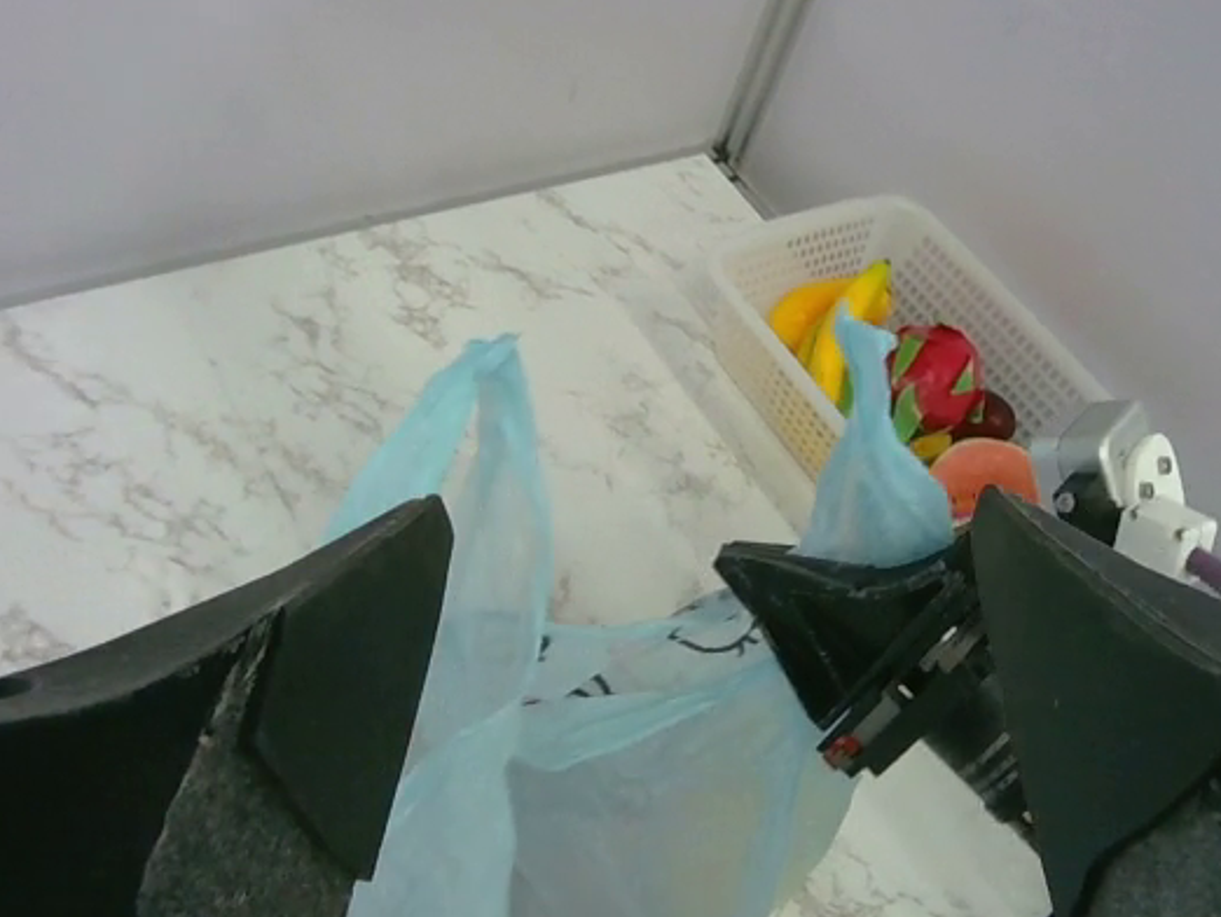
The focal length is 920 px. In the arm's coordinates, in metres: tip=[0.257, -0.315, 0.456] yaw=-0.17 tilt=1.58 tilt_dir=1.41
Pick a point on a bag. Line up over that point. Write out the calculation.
Bag: pixel (632, 773)
Going straight down, the gripper lands: below the picture
Error right in the picture ≈ 0.047 m
Error up in the picture ≈ 0.047 m
Picture right, in the arm's axes = (cos(yaw), sin(yaw)) = (cos(-0.17), sin(-0.17)) = (0.986, -0.169)
Picture up, in the arm's axes = (-sin(yaw), cos(yaw)) = (0.169, 0.986)
Move = error right * picture right + error up * picture up = 0.047 * (0.986, -0.169) + 0.047 * (0.169, 0.986) = (0.054, 0.038) m
New position = tip + move = (0.257, -0.315) + (0.054, 0.038) = (0.311, -0.277) m
Distance to move = sqrt(0.054^2 + 0.038^2) = 0.066 m
Lined up to begin with (within 0.02 m)? 0.066 >= 0.02, so no
